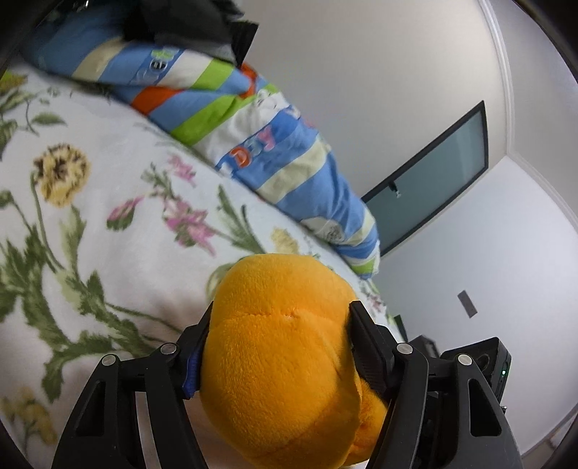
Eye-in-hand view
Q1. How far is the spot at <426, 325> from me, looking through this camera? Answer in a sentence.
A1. The spot at <426, 325> sits 162.0 centimeters from the camera.

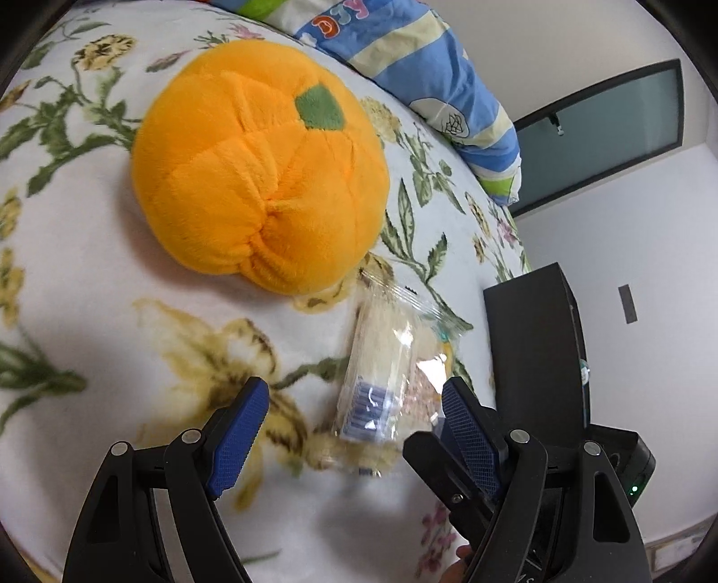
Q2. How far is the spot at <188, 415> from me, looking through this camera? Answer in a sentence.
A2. The spot at <188, 415> sits 9.8 centimeters from the camera.

